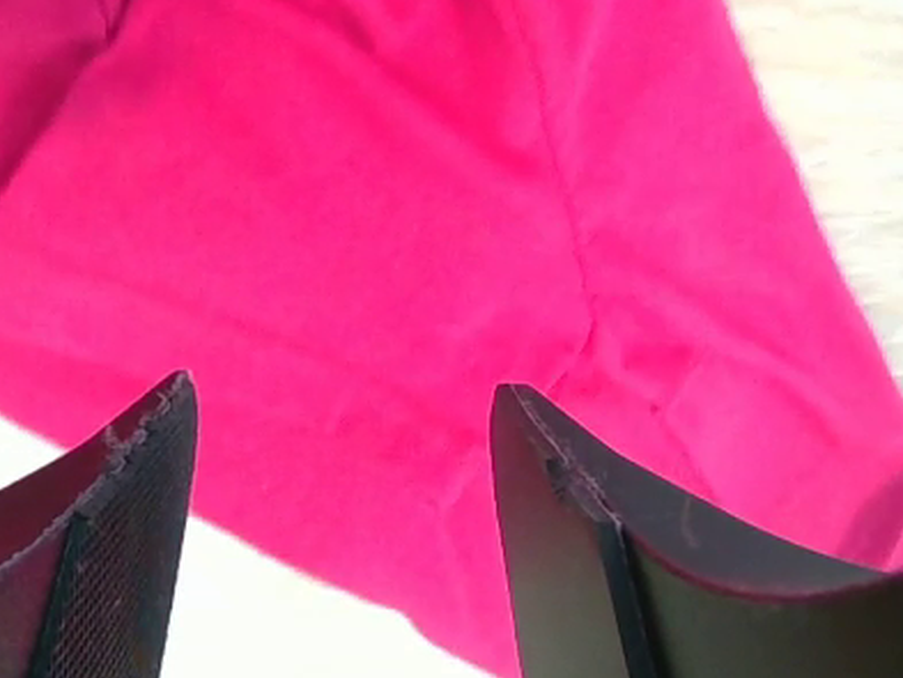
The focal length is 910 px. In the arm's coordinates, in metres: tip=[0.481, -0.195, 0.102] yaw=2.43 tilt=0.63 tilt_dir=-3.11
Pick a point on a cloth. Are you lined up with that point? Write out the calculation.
Cloth: at (304, 72)
Going straight down, the gripper lands at: (182, 215)
Offset right in the image ≈ 0.031 m
Offset up in the image ≈ 0.032 m
Image right, in the arm's axes = (cos(yaw), sin(yaw)) = (cos(2.43), sin(2.43)) = (-0.757, 0.653)
Image up, in the arm's axes = (-sin(yaw), cos(yaw)) = (-0.653, -0.757)
Move = offset right × image right + offset up × image up = 0.031 × (-0.757, 0.653) + 0.032 × (-0.653, -0.757) = (-0.044, -0.004) m
Goal = tip + move = (0.481, -0.195) + (-0.044, -0.004) = (0.437, -0.199) m
Distance to move = √((-0.044)² + (-0.004)²) = 0.044 m
Lined up (within 0.02 m)? 0.044 ≥ 0.02, so no
